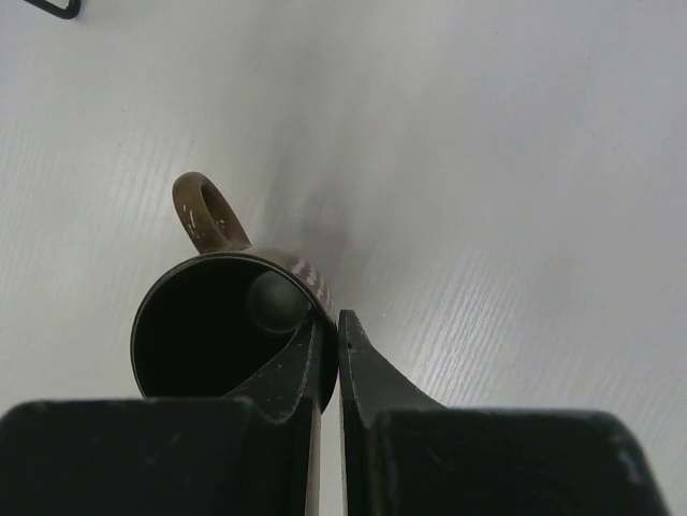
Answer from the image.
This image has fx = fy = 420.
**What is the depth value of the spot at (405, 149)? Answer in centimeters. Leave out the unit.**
20.3

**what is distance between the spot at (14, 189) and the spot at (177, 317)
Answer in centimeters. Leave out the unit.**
14.6

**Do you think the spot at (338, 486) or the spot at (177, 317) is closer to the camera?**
spot at (177, 317)

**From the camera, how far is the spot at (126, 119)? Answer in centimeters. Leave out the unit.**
21.1

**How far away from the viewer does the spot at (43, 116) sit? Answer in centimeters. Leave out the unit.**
21.3

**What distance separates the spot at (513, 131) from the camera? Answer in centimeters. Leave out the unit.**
19.8

